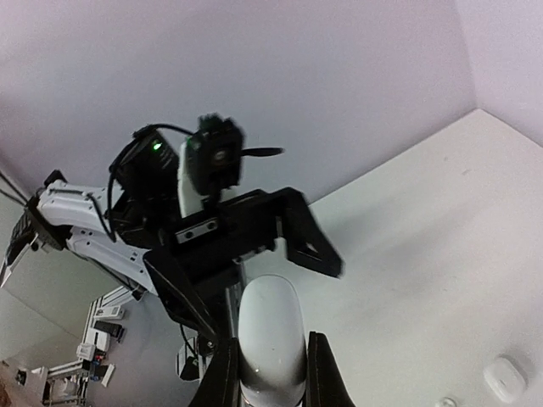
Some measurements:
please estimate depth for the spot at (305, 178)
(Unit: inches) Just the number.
25.7
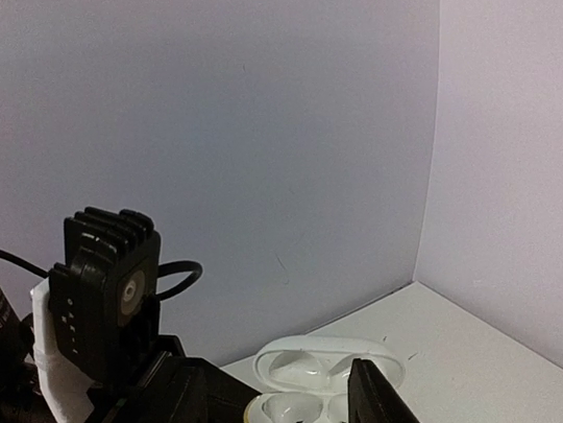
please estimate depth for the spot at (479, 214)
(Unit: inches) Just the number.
24.1
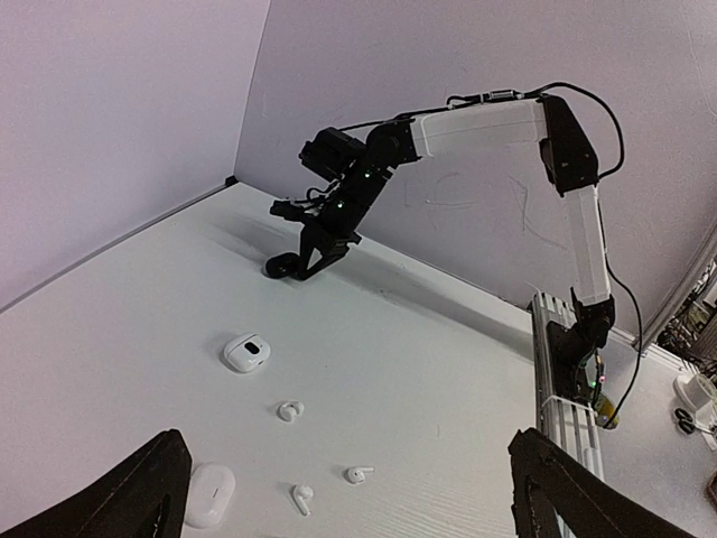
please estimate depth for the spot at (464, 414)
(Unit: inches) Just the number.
18.3
